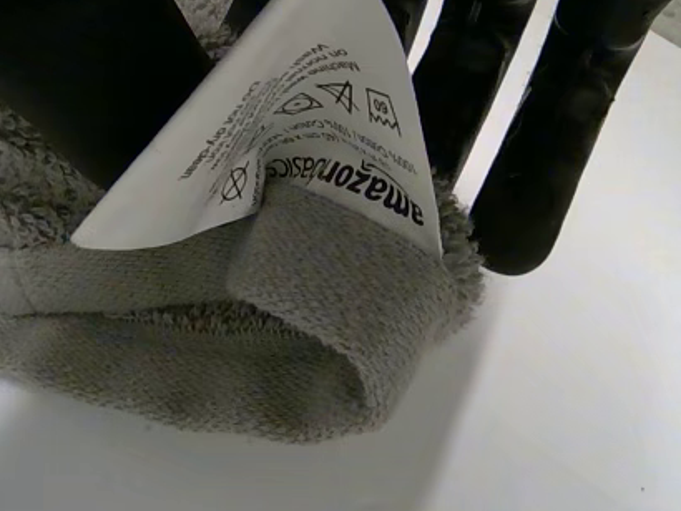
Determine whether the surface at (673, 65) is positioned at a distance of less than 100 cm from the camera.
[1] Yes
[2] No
1

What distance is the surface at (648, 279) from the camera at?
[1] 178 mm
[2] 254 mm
2

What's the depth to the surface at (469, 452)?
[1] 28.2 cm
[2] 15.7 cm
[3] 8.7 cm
2

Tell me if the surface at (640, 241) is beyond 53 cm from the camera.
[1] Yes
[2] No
2

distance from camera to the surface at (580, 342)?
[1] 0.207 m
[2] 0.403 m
1

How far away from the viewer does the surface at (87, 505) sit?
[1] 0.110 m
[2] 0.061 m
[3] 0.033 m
1

